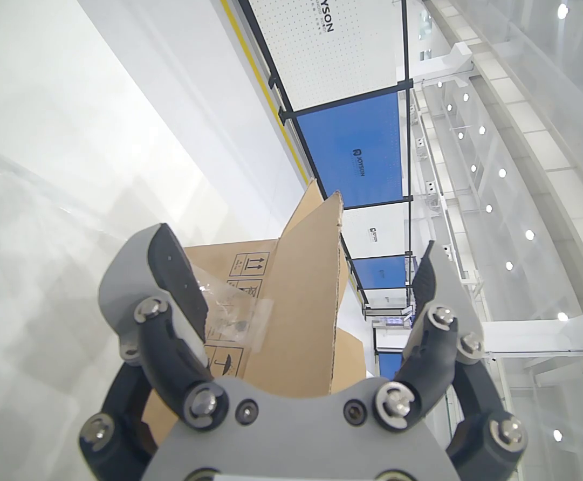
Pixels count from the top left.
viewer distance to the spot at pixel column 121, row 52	93cm.
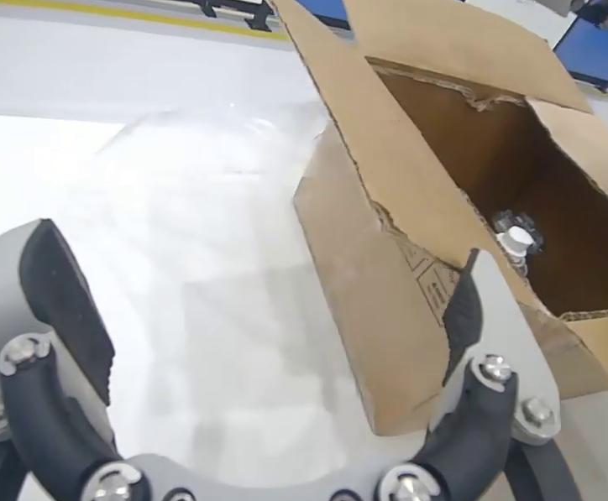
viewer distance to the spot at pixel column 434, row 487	7cm.
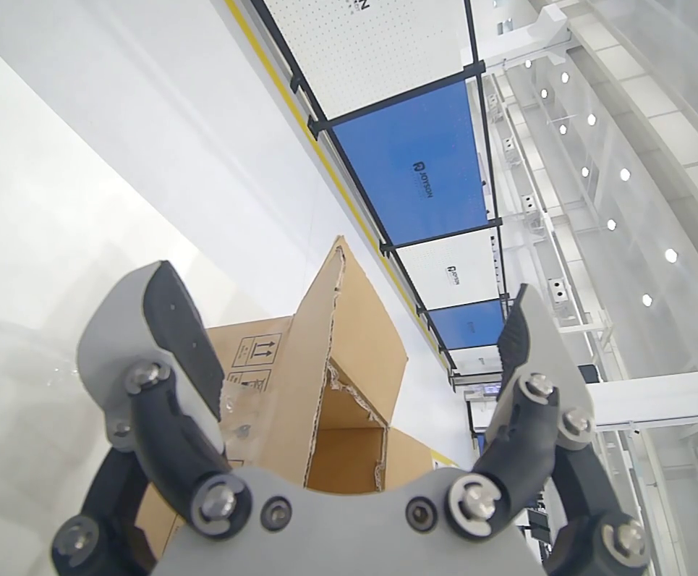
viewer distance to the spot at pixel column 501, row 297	414cm.
